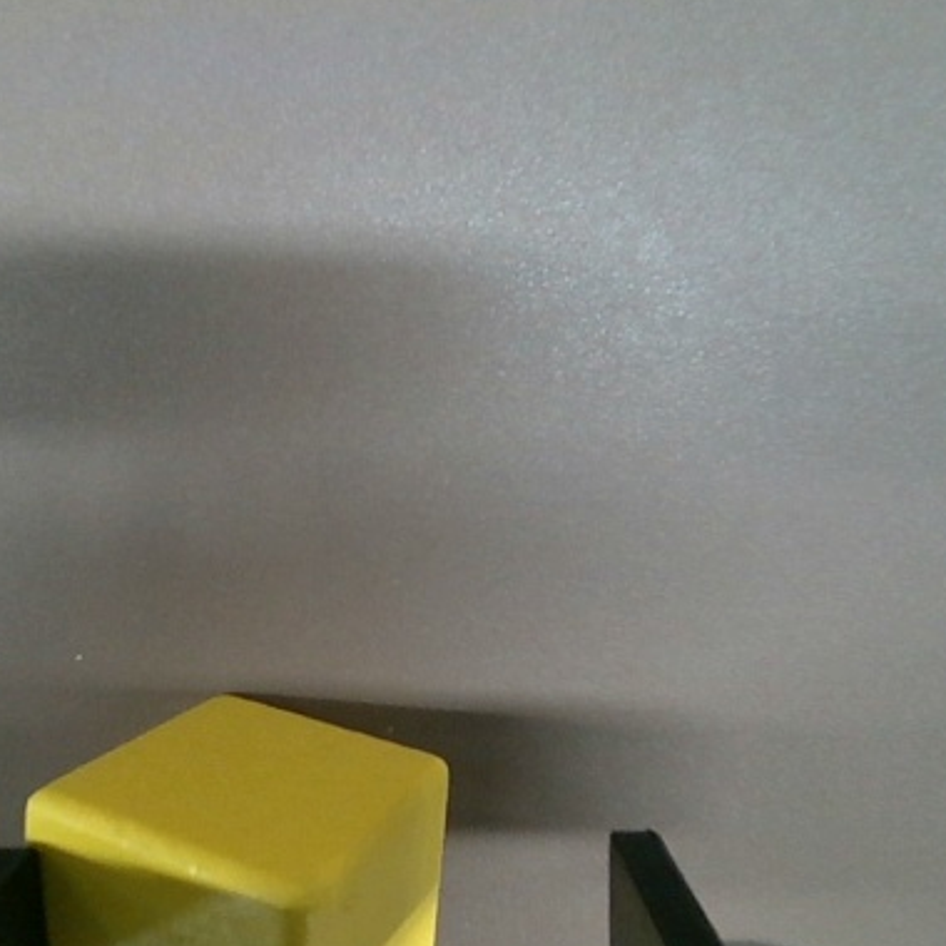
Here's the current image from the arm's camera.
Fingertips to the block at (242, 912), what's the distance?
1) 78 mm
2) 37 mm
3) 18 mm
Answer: 2
